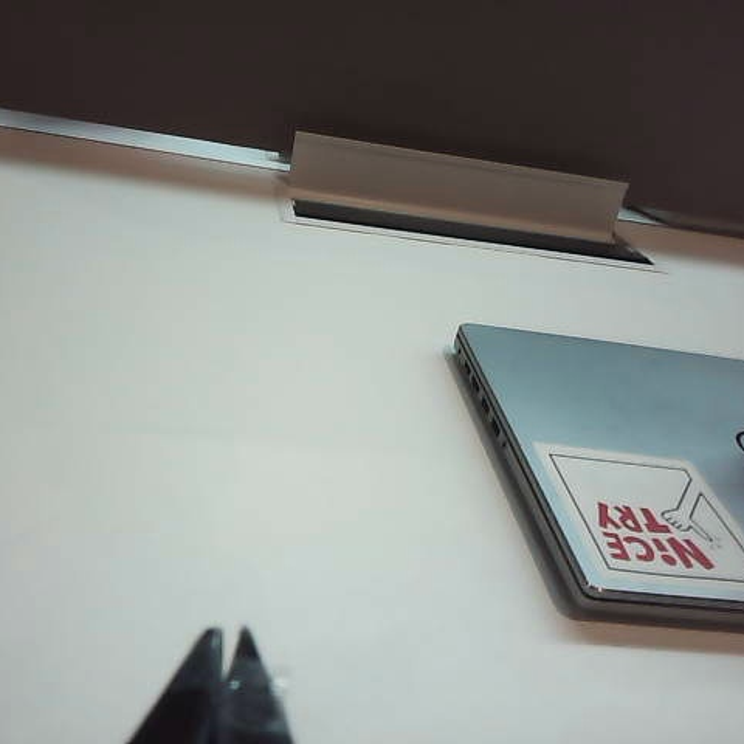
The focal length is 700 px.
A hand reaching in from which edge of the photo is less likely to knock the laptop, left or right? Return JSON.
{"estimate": "left"}
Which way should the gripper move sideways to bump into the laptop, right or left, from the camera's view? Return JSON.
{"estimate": "right"}
